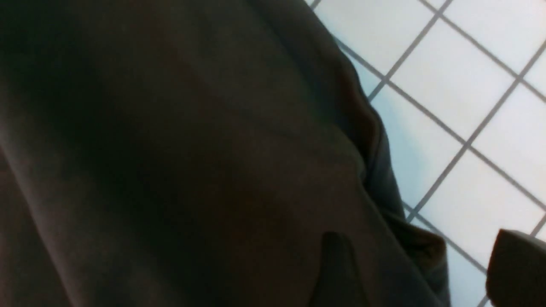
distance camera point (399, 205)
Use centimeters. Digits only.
16.9
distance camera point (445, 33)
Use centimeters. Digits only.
17.1
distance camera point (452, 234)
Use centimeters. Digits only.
16.9
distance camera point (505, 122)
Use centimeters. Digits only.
16.9
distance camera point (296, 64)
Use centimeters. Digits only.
17.5
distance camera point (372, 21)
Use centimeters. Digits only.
17.1
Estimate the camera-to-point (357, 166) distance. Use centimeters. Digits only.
16.9
